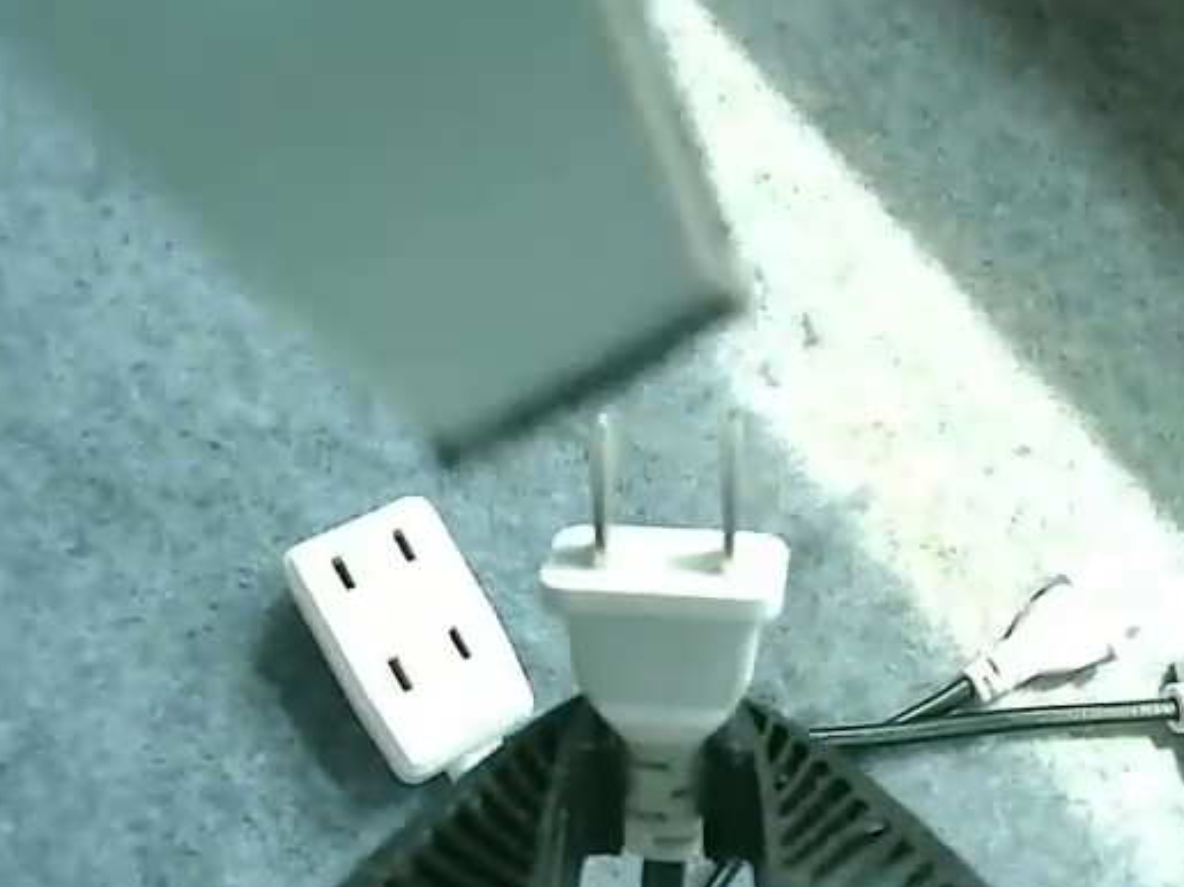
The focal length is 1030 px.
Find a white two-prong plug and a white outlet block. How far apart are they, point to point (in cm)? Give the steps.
White two-prong plug: pixel (663, 607), depth ≈ 9.5 cm
White outlet block: pixel (408, 635), depth ≈ 19.0 cm
Gap across the image ≈ 5.6 cm
Depth gap = 19.0 − 9.5 = 9.5 cm
Distance = √(gap across the image² + depth gap²) = √(5.6² + 9.5²) = 11.0 cm
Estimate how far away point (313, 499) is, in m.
0.213
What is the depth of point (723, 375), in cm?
25.1
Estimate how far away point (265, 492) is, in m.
0.210
